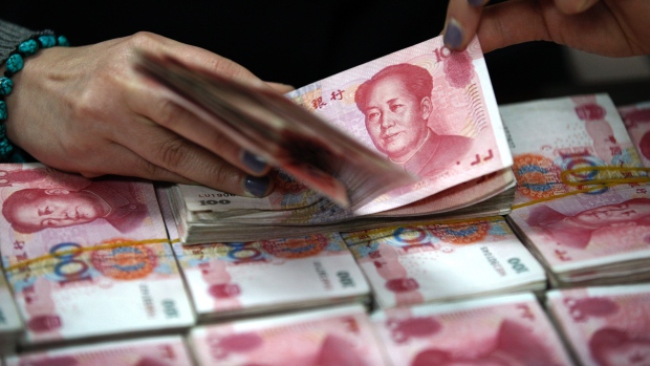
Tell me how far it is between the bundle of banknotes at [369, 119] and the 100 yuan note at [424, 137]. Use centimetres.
Approx. 2.8 cm.
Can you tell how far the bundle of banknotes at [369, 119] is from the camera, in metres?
Approx. 0.520 m.
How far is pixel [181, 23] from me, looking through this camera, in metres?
Approx. 0.595 m.
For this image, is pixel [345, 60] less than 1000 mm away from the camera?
Yes.
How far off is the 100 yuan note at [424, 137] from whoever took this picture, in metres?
Approx. 0.509 m.
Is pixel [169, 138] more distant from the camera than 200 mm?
Yes.
